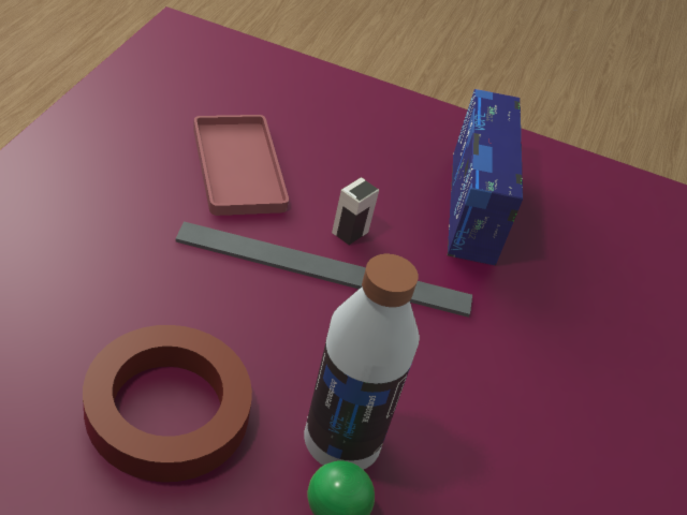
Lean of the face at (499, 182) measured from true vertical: 90°
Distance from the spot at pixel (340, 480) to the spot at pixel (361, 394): 6 cm
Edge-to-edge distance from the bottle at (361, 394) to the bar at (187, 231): 12 cm
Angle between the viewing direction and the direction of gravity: 46°
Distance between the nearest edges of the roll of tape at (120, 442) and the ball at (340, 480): 6 cm
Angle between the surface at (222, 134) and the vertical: 90°
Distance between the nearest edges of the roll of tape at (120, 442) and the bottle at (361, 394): 4 cm
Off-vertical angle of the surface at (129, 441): 90°
